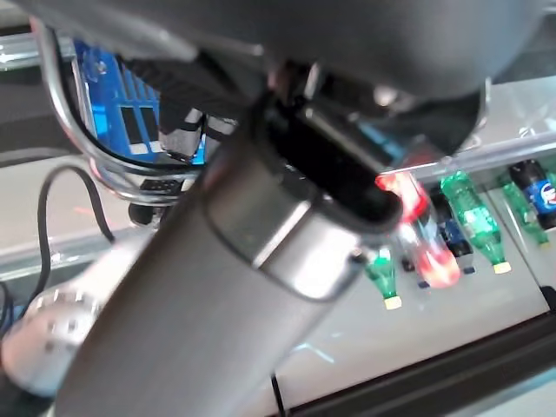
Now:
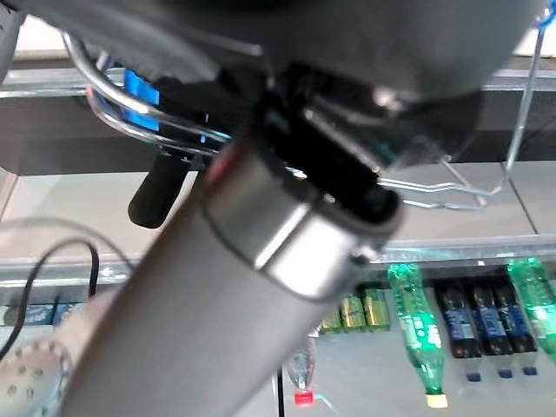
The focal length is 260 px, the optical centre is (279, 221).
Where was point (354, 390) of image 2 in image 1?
[327, 317]
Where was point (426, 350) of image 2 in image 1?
[379, 264]
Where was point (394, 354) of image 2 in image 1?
[357, 279]
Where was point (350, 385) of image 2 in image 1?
[323, 313]
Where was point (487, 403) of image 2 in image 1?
[437, 303]
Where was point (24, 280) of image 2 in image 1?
out of view
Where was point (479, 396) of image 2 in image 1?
[430, 299]
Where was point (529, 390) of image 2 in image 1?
[470, 286]
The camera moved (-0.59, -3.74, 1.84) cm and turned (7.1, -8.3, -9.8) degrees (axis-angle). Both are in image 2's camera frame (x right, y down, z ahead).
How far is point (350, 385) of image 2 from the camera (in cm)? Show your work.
In image 1: (323, 313)
Lens distortion: small
Without the rotation = (323, 313) rotated by (-7.1, 8.3, 9.8) degrees = (346, 365)
Shift in y = 365 - 385 = -20 px
Pixels from centre = 365 - 221 = 144 px
Depth = (focal length · move down - pixels from centre · move ahead) / shift = (260 · (-3.74) - 144 · 1.84) / (-20) = (-972.4 - 264.96) / (-20) = -1237.36 / (-20) = 61.9 cm
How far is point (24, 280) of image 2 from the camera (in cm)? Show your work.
In image 1: out of view, so can't triangulate
Depth by eye ≈ 44.4 cm
